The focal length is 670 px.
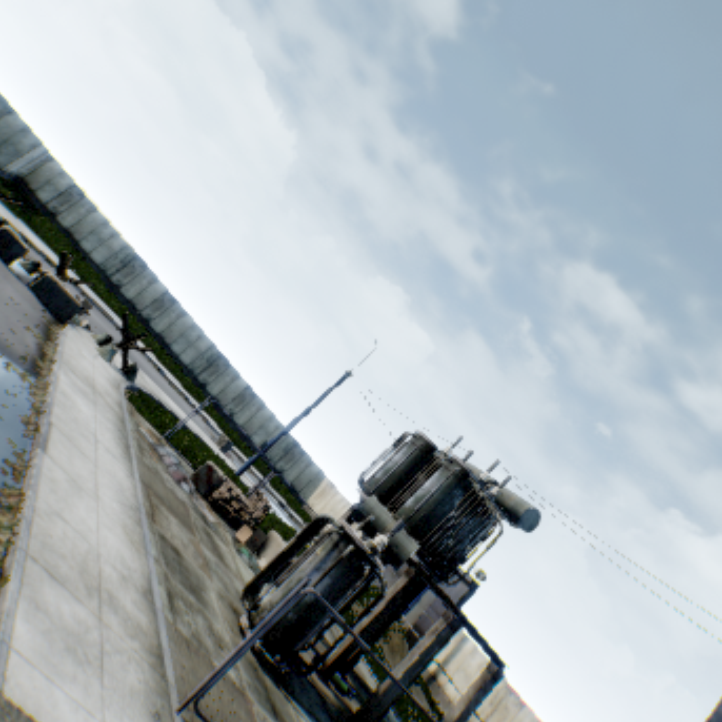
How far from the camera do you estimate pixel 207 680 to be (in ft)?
32.6

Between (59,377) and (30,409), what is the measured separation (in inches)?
135

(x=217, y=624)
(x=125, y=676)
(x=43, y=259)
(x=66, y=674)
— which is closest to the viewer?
(x=66, y=674)

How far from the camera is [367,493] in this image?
23588mm

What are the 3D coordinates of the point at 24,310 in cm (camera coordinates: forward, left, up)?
(2116, 1006, 175)

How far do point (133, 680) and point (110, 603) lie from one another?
140 centimetres

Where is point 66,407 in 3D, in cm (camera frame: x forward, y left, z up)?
(1620, 658, -84)

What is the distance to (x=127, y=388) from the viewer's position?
2768 cm

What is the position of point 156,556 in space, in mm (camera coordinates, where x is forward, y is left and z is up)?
(14080, 3816, -3516)

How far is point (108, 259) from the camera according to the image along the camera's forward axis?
5500 centimetres

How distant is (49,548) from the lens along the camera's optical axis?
9.96 meters

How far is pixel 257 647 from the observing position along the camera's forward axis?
15175 mm

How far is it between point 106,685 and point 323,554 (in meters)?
7.42

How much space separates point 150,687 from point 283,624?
19.4ft

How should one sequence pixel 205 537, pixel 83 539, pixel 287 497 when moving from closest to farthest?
pixel 83 539, pixel 205 537, pixel 287 497

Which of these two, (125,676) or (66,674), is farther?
(125,676)

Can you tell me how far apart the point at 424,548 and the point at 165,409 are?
16172 millimetres

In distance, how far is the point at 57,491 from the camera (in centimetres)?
1180

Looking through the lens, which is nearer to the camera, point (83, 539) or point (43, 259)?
point (83, 539)

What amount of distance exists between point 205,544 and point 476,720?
26319mm

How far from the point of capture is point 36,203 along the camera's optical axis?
52.2 meters

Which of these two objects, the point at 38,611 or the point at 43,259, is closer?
the point at 38,611

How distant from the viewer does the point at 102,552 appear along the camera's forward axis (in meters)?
11.6
